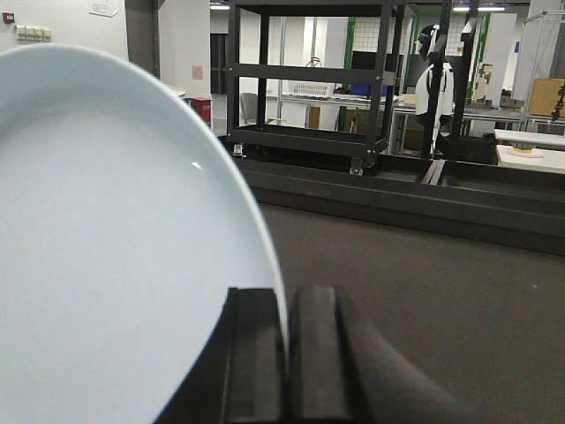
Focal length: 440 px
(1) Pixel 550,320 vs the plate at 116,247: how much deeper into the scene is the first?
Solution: Pixel 550,320 is more remote from the camera than the plate at 116,247 by 49.2 cm.
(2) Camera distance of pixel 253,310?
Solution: The depth at pixel 253,310 is 10.0 cm.
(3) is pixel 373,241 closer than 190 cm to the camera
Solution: yes
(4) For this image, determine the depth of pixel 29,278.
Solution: Pixel 29,278 is at a depth of 18.0 cm.
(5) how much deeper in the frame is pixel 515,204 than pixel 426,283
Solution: The difference in camera distance, pixel 515,204 minus pixel 426,283, is 36.3 cm.
